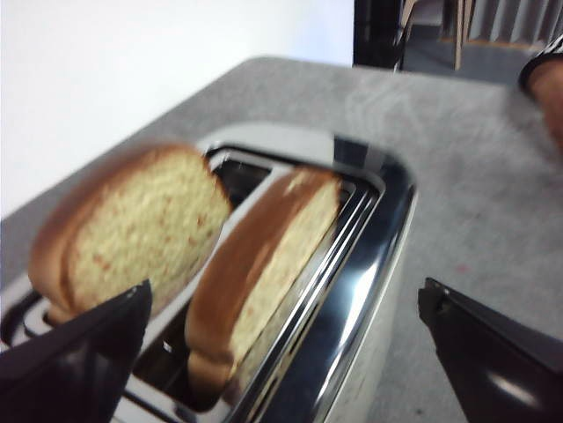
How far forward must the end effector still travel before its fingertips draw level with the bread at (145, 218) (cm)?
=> I'd say 6.3 centimeters.
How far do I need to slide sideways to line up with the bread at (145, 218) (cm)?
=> Should be 6.8 centimeters left.
